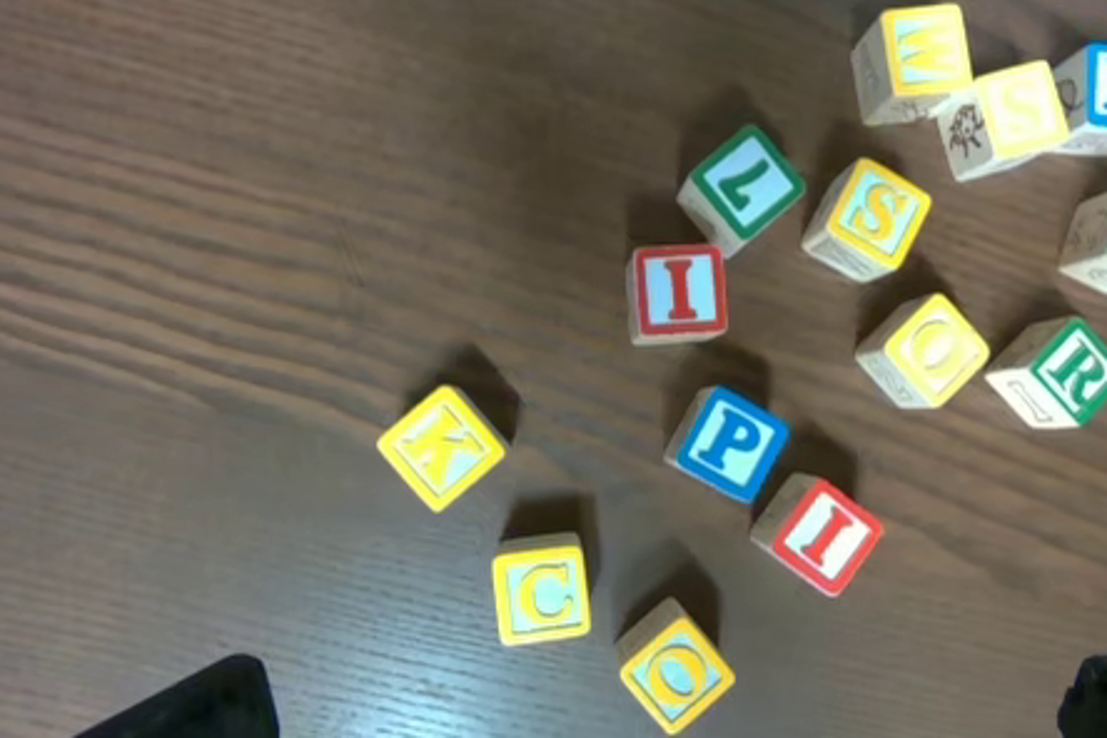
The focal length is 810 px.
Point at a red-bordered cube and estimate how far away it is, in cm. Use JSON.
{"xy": [814, 529], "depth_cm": 27.5}
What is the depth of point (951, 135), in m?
0.305
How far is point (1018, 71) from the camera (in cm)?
28.4
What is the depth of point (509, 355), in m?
0.291
